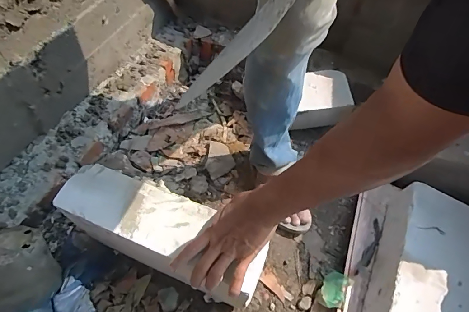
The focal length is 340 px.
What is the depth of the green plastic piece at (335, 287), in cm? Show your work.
Endpoints: (334, 271), (334, 308)
Real span ≈ 7.7 cm
Span in the image = 308 − 271 = 37 px
Distance = focal length × real span ÷ span in the image = 340 × 7.7 ÷ 37 = 70.8 cm
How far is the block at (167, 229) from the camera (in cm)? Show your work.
Endpoints: (67, 180), (259, 280)
Real span ≈ 38.4 cm
Span in the image = √((259 − 67)² + (280 − 180)²) = 216 px
Distance = focal length × real span ÷ span in the image = 340 × 38.4 ÷ 216 = 60.4 cm
